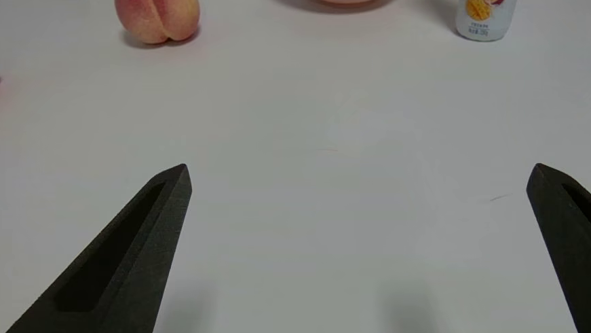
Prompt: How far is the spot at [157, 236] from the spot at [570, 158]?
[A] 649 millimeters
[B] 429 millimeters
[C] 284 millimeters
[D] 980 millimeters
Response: [C]

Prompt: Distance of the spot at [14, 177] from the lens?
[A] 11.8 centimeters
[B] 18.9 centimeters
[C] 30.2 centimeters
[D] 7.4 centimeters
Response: [C]

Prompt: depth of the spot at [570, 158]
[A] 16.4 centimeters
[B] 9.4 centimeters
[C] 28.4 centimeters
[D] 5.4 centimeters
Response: [C]

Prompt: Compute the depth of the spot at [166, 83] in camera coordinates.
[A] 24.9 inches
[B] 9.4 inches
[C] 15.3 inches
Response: [C]

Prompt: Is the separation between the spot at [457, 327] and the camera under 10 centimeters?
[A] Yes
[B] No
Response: [B]

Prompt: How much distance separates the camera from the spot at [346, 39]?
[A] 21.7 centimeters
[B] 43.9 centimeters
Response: [B]

